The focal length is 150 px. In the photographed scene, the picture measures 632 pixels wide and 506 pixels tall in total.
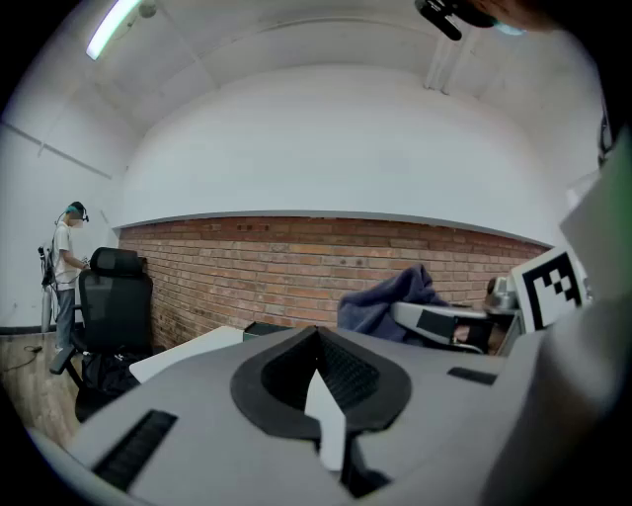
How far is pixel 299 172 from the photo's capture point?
2.365 feet

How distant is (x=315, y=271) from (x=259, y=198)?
0.495m

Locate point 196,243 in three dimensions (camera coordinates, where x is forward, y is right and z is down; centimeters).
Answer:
(92.3, -88.2, -6.9)

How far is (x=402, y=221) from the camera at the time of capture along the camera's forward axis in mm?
770

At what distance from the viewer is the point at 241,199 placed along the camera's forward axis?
0.745 m

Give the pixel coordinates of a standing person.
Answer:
[68,268]

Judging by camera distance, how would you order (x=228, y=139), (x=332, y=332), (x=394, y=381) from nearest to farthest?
(x=394, y=381) → (x=332, y=332) → (x=228, y=139)

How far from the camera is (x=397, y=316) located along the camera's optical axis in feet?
0.478

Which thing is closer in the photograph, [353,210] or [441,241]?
[353,210]

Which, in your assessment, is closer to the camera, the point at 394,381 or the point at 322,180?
the point at 394,381

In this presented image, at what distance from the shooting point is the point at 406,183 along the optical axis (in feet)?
2.141

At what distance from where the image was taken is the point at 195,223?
0.947 metres

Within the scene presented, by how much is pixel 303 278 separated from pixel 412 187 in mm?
749

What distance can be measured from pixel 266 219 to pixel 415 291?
876mm

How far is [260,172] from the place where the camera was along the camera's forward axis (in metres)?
0.750

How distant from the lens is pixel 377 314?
156 mm

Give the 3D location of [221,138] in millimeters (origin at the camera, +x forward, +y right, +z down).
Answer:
(834, -699, -848)

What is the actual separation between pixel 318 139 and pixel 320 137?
0.019 metres
